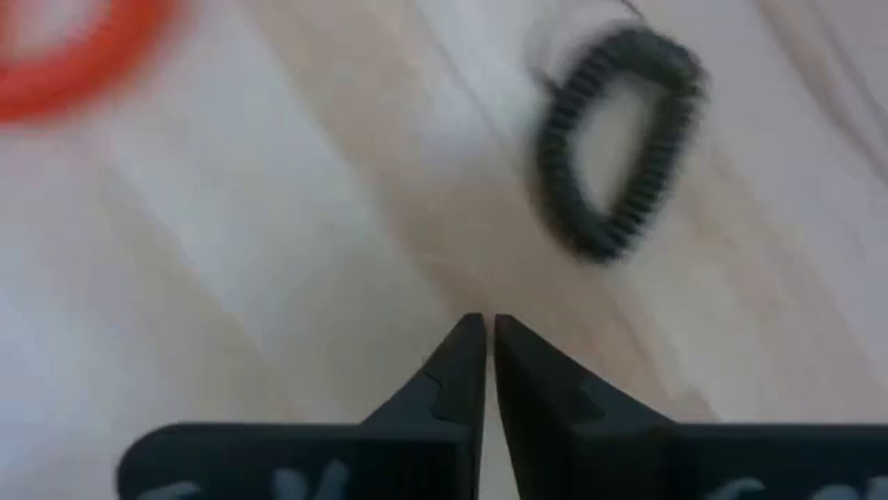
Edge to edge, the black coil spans 3 centimetres.
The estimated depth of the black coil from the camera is 11 centimetres.
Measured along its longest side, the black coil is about 6 centimetres.
